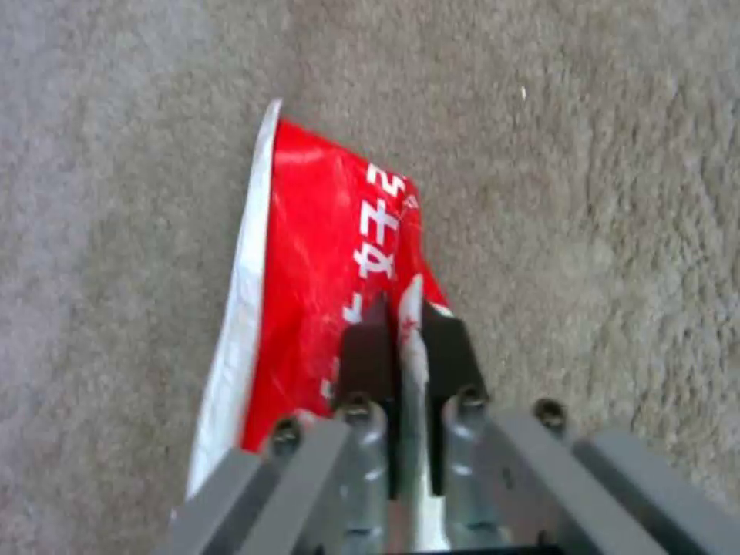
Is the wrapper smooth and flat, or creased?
The wrapper is creased and bent.

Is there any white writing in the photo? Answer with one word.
Yes

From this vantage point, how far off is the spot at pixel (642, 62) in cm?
About 15.5 centimetres.

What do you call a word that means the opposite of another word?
A word that means the opposite of another is called an antonym.

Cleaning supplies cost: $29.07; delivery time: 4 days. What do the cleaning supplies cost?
The cleaning supplies cost $29.07.

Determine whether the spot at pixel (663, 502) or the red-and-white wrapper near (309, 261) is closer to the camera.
Going with the spot at pixel (663, 502).

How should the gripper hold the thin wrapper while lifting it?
Keep a steady, gentle pinch on it so it neither slips out nor tears.

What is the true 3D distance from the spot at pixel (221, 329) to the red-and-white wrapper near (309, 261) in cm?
Approximately 4.3 centimetres.

